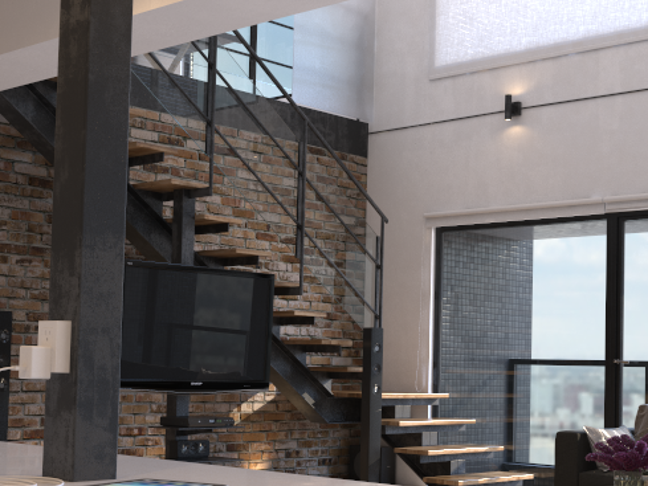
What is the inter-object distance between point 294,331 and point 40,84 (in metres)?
3.00

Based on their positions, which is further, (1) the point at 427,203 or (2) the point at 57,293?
(1) the point at 427,203

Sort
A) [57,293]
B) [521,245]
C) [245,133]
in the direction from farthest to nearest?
[521,245] → [245,133] → [57,293]

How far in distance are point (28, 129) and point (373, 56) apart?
3.65 m

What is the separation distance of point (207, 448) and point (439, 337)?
2584 mm

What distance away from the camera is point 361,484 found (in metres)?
2.22

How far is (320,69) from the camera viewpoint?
9331 mm

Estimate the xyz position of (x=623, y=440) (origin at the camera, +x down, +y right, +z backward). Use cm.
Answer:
(91, 138, -531)

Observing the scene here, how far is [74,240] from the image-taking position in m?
2.21

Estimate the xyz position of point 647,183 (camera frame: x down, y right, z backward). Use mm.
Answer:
(-406, 2199, -7933)

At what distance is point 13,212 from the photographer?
24.2 ft

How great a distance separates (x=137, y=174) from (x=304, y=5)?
400cm

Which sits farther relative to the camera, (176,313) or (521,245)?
(521,245)

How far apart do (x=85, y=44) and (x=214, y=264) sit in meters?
5.60

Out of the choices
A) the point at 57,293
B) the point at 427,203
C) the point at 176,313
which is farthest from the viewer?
the point at 427,203

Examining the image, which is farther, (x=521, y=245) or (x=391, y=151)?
(x=391, y=151)

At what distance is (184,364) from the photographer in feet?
23.2

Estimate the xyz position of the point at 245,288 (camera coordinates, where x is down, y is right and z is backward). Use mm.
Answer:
(286, -491, -7431)

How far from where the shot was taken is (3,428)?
6792mm

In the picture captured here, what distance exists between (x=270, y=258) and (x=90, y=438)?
674 cm

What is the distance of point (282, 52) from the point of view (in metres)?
9.27

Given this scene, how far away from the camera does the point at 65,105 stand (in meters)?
2.27

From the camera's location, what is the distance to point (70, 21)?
2.28 metres
